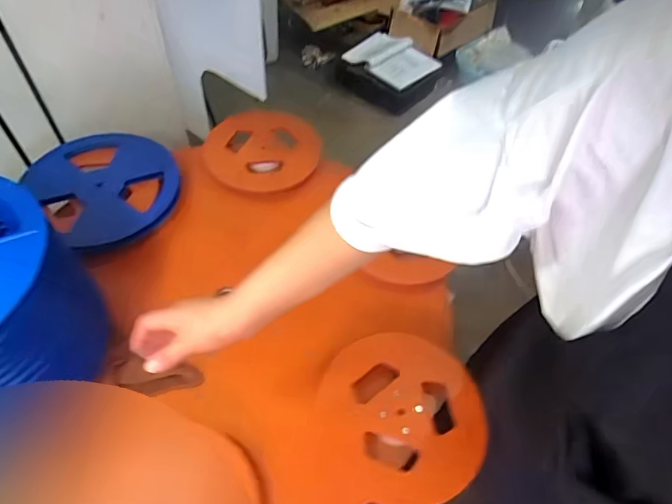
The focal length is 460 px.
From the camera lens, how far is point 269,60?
2.219m

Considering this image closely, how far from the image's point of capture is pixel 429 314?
0.914 meters

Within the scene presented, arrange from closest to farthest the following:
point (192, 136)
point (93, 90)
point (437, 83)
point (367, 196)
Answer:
point (367, 196) → point (93, 90) → point (192, 136) → point (437, 83)

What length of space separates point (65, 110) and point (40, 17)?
0.275 m

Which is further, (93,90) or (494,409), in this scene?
(93,90)

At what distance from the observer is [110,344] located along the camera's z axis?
89.3 centimetres

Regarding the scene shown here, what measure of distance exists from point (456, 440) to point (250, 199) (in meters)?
0.625

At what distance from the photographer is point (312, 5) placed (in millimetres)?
2265

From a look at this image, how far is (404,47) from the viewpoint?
2078mm

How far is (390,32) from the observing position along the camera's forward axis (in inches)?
83.18

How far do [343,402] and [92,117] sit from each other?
111.8cm

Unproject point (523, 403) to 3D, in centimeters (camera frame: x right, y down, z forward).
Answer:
(26.8, 21.7, 67.2)

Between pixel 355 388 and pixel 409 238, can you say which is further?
pixel 355 388

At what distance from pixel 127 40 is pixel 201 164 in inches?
16.02

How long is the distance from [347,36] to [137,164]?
5.252ft

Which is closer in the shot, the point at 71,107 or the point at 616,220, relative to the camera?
the point at 616,220

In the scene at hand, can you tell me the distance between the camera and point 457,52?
2063 mm

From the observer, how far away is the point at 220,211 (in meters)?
0.993

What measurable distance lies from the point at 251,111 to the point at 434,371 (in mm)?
795

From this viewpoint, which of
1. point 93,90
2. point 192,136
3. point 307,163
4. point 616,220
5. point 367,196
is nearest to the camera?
point 616,220

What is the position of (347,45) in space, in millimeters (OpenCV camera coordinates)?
(59, -1035, 2311)

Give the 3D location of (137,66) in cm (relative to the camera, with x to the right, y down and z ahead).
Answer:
(-52.7, -49.2, 121.7)

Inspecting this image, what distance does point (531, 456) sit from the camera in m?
0.658
